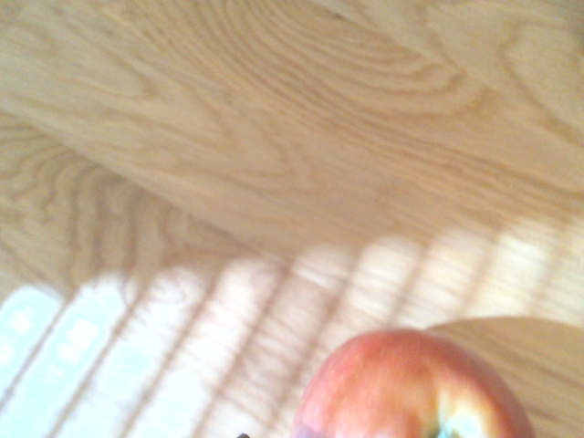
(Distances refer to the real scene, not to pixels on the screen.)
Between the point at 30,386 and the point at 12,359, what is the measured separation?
12mm

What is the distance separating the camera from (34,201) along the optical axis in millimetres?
209

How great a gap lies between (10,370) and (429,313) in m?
0.15

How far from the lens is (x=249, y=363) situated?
19.4 cm

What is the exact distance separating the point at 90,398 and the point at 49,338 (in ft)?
0.09

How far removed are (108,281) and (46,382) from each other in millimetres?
40

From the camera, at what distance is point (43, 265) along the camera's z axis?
0.20 meters

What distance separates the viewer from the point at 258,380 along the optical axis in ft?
0.63

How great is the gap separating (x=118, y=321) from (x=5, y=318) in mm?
41

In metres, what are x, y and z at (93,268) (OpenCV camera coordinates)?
(-0.073, 0.020, 0.203)

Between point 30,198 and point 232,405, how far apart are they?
0.351ft

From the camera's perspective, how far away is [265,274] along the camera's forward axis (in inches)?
7.85

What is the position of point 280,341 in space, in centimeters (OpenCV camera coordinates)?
(-0.4, 4.5, 19.5)

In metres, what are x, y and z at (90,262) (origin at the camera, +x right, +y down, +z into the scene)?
(-0.074, 0.018, 0.203)

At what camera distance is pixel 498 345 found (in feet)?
0.63

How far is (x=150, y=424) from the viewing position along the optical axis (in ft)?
0.63

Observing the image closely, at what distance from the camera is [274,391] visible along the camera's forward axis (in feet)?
0.63

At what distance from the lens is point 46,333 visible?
0.20 meters
